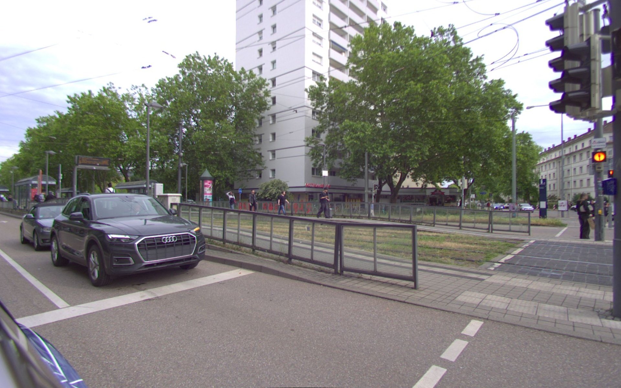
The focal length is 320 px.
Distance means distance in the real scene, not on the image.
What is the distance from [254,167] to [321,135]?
632 inches

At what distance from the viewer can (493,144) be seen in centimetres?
3087

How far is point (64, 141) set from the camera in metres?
57.6

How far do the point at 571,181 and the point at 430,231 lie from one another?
8866 cm

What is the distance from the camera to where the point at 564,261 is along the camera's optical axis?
7.68 meters

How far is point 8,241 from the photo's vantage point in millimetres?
14000

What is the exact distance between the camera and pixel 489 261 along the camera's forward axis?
760 centimetres

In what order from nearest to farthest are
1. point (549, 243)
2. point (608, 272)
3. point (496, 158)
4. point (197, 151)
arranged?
point (608, 272), point (549, 243), point (496, 158), point (197, 151)

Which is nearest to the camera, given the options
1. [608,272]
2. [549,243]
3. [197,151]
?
[608,272]

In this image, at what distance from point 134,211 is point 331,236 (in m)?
8.59

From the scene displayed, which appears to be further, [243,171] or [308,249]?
[243,171]

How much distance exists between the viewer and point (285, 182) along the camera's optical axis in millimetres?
47921

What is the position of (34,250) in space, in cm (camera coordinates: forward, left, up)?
(956, 803, -165)

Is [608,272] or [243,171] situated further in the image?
[243,171]

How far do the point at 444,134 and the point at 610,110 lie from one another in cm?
3505

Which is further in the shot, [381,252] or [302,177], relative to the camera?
[302,177]

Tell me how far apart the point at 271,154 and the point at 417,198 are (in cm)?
3054

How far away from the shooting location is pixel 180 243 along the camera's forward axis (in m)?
5.89

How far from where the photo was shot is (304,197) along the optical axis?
45348 mm

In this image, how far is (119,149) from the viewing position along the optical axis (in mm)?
46422

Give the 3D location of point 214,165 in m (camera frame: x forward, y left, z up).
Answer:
(43.94, 12.38, 3.68)

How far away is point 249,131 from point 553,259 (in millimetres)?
40541

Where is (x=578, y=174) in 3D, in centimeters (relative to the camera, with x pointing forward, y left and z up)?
(7627, -6438, 423)
